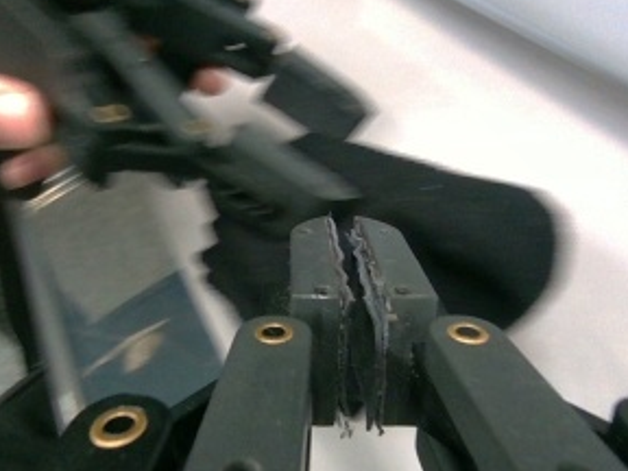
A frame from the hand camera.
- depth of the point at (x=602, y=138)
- 0.176m
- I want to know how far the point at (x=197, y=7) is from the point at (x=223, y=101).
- 0.075m
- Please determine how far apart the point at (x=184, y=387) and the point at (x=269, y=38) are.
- 0.127m
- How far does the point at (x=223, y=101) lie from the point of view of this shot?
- 0.235m
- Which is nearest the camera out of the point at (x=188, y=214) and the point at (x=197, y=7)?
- the point at (x=197, y=7)
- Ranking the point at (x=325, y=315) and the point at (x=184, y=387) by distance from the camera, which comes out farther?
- the point at (x=184, y=387)
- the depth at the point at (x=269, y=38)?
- 0.171m
